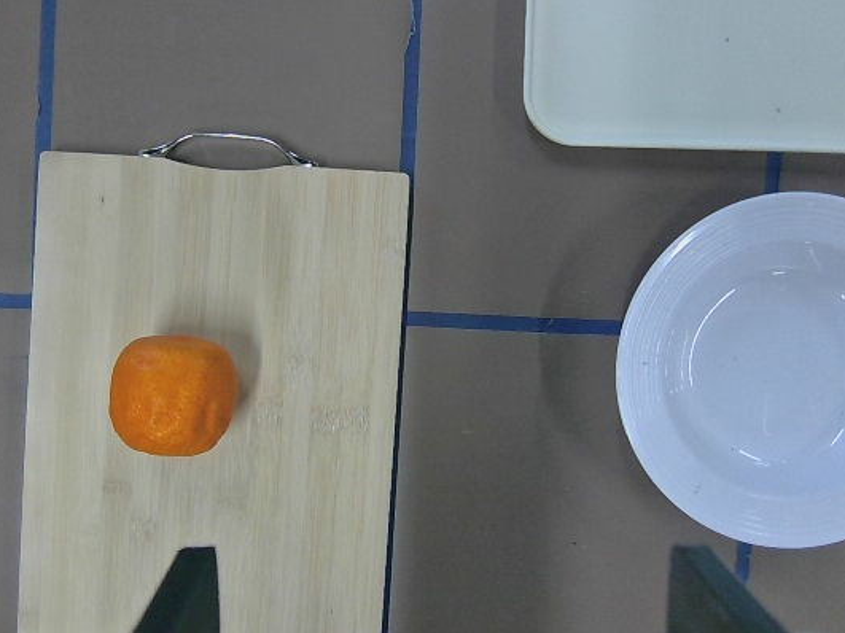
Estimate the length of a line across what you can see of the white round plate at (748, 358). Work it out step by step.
Real span ≈ 21.5 cm
Edges: (748, 199), (748, 541)
Span in the image = 541 − 199 = 342 px
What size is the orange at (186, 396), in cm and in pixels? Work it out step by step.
Real span ≈ 7.3 cm
Edges: (110, 396), (237, 396)
Span in the image = 237 − 110 = 127 px
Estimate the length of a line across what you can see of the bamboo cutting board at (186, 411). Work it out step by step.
Real span ≈ 24.3 cm
Edges: (28, 402), (393, 424)
Span in the image = √((393 − 28)² + (424 − 402)²) = 366 px
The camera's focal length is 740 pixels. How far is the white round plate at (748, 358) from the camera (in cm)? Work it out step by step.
Depth = focal length × real span / span in the image = 740 × 21.5 / 342 = 46.5 cm
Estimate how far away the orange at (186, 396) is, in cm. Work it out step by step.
Depth = focal length × real span / span in the image = 740 × 7.3 / 127 = 42.5 cm
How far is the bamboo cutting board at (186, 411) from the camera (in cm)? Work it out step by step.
Depth = focal length × real span / span in the image = 740 × 24.3 / 366 = 49.1 cm
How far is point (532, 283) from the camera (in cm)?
49.1
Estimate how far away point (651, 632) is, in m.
0.499
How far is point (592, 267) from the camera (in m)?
0.490
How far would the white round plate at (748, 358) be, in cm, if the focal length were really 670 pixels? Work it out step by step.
Depth = focal length × real span / span in the image = 670 × 21.5 / 342 = 42.1 cm
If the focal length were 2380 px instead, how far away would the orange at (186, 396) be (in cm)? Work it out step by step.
Depth = focal length × real span / span in the image = 2380 × 7.3 / 127 = 136.8 cm
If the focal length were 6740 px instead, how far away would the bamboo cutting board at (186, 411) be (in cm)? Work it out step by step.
Depth = focal length × real span / span in the image = 6740 × 24.3 / 366 = 447.5 cm
